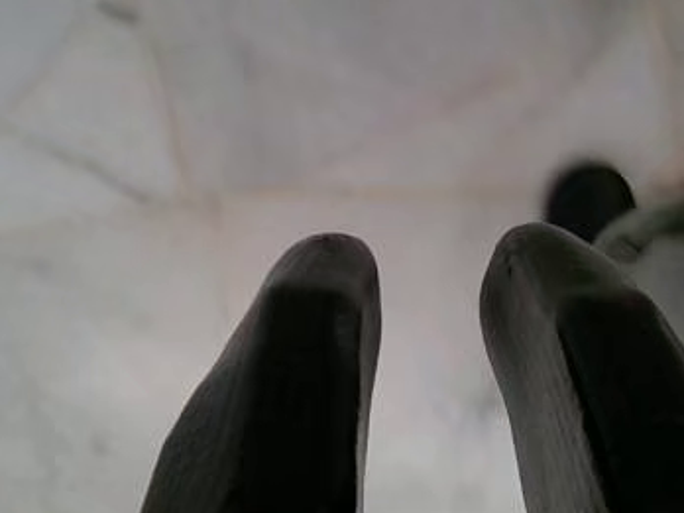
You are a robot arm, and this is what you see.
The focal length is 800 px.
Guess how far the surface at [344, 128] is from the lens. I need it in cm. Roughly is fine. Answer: 64 centimetres
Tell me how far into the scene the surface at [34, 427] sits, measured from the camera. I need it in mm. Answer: 720 millimetres
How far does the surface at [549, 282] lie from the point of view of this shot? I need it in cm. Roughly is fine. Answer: 8 centimetres
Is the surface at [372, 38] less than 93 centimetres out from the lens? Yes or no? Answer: Yes
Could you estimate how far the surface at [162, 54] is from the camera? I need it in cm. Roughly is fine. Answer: 65 centimetres
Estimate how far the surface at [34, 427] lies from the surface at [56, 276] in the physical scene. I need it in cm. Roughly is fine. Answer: 14 centimetres
